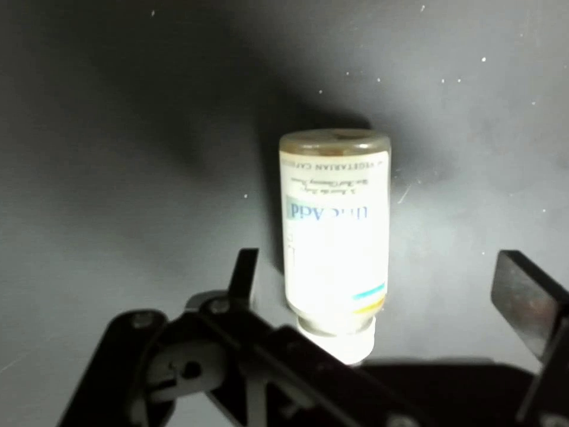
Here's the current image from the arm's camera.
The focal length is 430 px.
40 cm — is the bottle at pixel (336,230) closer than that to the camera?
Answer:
yep
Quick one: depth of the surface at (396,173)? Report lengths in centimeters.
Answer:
22.9 cm
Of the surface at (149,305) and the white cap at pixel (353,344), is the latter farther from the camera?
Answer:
nope
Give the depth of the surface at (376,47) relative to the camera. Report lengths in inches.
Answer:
8.3 in
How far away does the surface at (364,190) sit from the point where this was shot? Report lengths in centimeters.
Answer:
17.9 cm
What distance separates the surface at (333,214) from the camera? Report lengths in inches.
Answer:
7.1 in
